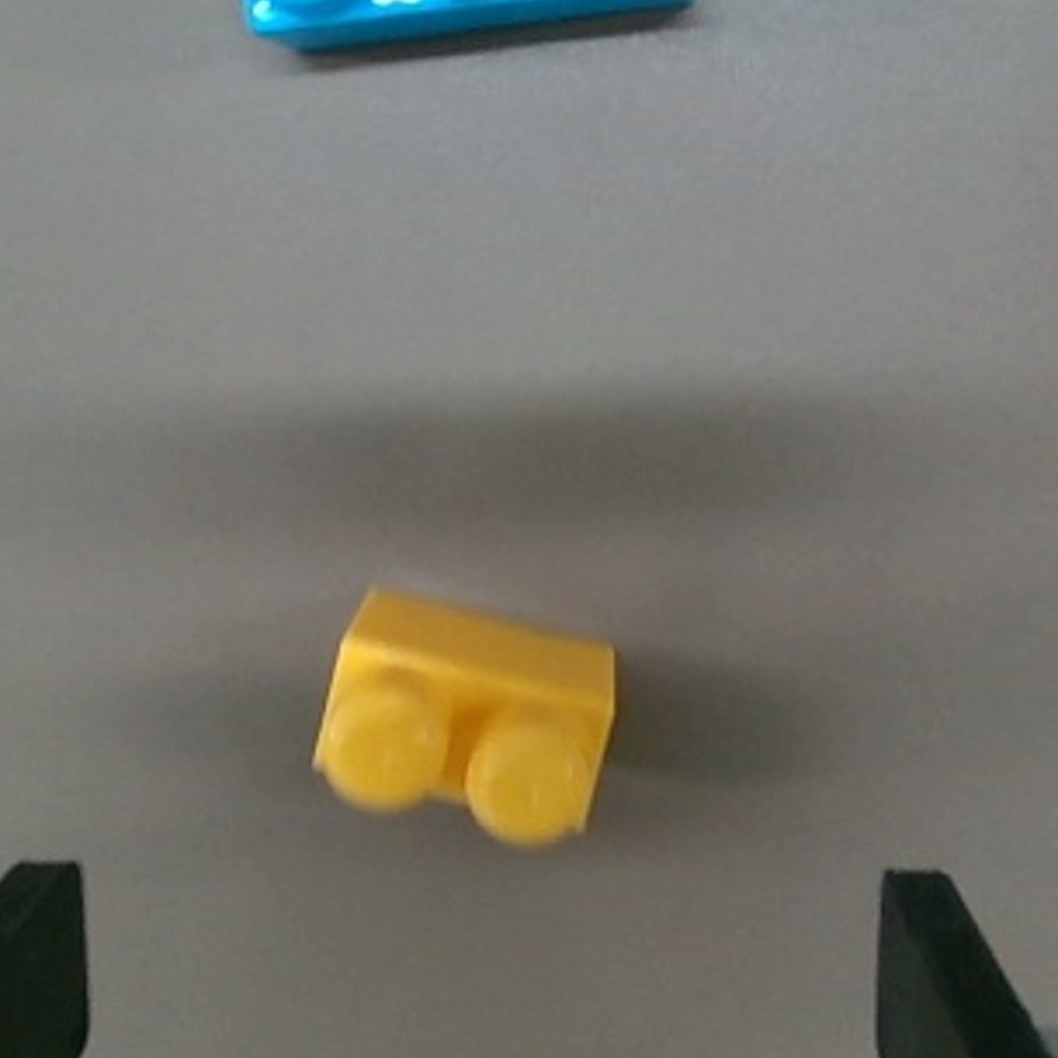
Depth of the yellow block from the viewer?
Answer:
0.300m
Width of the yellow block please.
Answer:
0.061m
